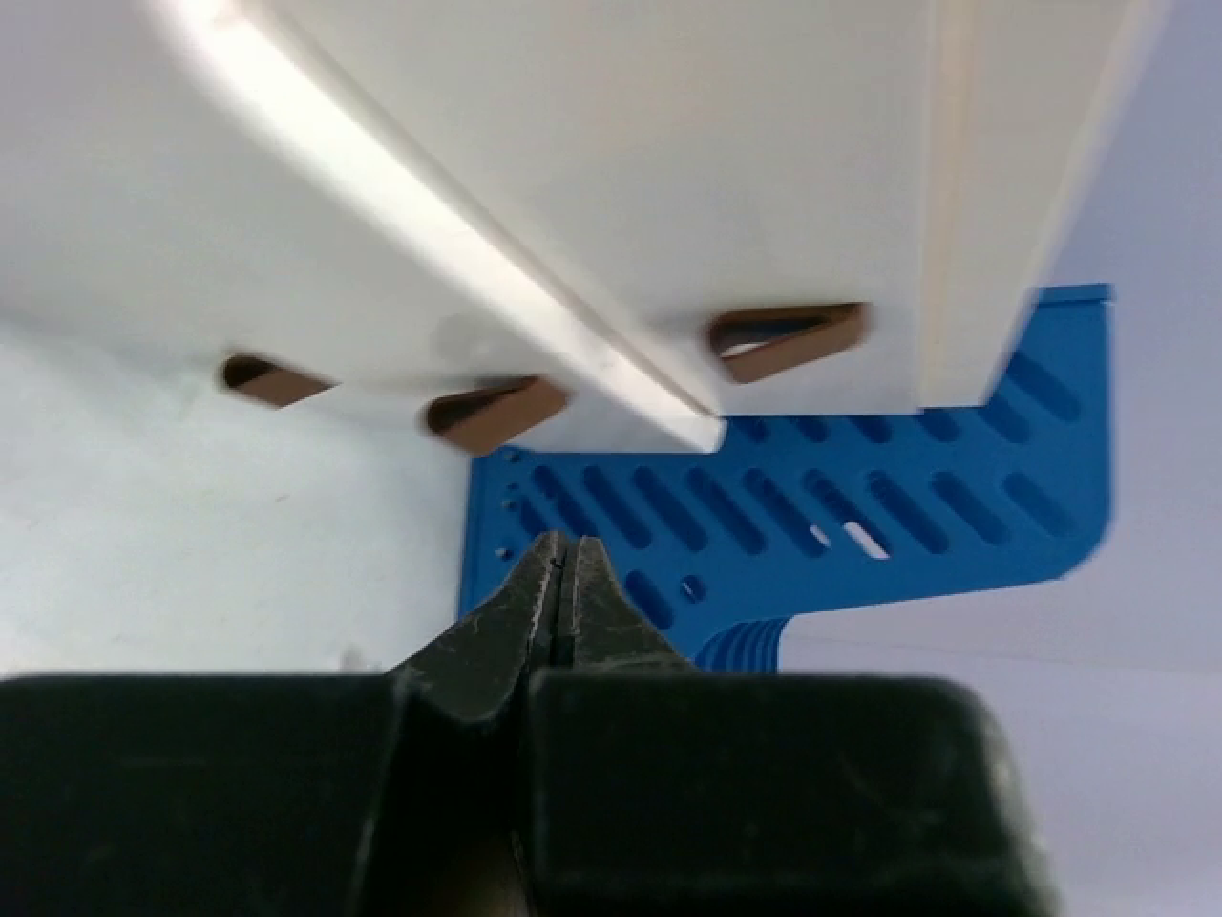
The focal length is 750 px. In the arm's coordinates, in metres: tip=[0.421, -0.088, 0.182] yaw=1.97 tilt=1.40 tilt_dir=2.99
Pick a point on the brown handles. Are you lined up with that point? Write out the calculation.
Brown handles: at (783, 341)
Where the gripper would land if lowered straight down: (18, 547)
Gap right in the picture ≈ 0.024 m
Gap up in the picture ≈ 0.045 m
Picture right, in the arm's axes = (cos(yaw), sin(yaw)) = (cos(1.97), sin(1.97)) = (-0.389, 0.921)
Picture up, in the arm's axes = (-sin(yaw), cos(yaw)) = (-0.921, -0.389)
Move = gap right * picture right + gap up * picture up = 0.024 * (-0.389, 0.921) + 0.045 * (-0.921, -0.389) = (-0.051, 0.005) m
New position = tip + move = (0.421, -0.088) + (-0.051, 0.005) = (0.370, -0.083) m
Distance to move = sqrt((-0.051)^2 + 0.005^2) = 0.051 m
Lined up (within 0.02 m)? 0.051 >= 0.02, so no
